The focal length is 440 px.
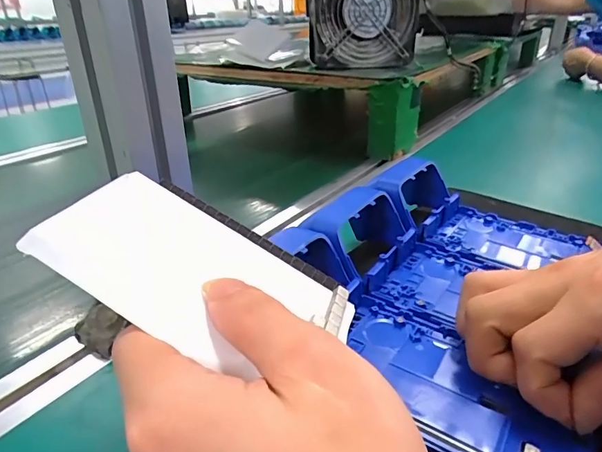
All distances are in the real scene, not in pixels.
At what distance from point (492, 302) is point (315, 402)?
0.431ft

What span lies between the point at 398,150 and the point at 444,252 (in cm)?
28.3

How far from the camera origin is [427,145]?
26.16 inches

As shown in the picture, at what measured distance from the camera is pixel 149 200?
0.195 meters

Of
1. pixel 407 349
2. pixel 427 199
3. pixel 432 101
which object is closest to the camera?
pixel 407 349

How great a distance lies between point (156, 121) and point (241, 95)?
2.389 feet

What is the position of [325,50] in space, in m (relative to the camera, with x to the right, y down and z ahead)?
(0.035, -0.251, 0.626)

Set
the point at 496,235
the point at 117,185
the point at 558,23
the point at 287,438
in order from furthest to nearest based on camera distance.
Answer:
the point at 558,23 → the point at 496,235 → the point at 117,185 → the point at 287,438

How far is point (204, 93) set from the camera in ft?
2.956

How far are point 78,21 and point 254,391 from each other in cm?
19.8

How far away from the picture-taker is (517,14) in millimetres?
1189

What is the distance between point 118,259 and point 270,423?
0.085 meters

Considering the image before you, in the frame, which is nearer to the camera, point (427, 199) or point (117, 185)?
point (117, 185)

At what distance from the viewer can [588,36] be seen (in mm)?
1856

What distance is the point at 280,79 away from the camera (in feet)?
2.064

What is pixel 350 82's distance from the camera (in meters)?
0.568

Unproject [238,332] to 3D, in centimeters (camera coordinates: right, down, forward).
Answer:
(-2.1, 3.6, 14.8)

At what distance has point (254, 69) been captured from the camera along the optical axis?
2.140 ft

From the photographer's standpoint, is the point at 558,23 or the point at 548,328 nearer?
the point at 548,328

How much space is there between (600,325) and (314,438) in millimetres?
136

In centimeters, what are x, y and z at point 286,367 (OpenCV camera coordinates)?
(-0.4, 4.1, 12.5)

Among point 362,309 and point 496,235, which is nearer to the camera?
point 362,309

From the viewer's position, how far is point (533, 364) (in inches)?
7.32
